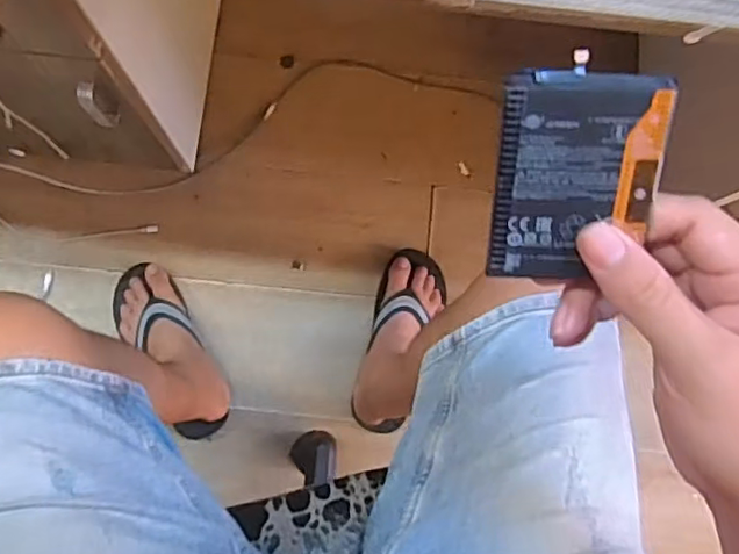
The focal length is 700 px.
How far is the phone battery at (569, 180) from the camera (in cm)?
27.7
